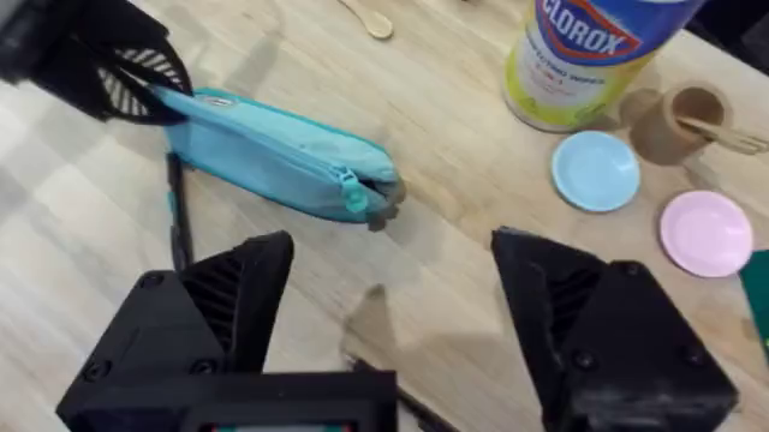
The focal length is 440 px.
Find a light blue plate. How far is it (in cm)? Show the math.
Location: (596, 172)
Endpoints: (552, 171), (639, 171)
Apparent size = 639 - 552 = 87 px
True size ≈ 8.0 cm
Distance = focal length × true size / apparent size = 440 × 8.0 / 87 = 40.5 cm
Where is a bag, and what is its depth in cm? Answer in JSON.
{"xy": [319, 169], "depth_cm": 33.4}
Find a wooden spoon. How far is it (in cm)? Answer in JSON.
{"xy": [377, 24], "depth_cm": 47.0}
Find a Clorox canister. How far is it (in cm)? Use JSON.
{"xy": [585, 47], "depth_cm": 30.6}
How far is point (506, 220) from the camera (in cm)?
41.5
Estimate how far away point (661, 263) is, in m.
0.40
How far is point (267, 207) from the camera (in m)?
0.43
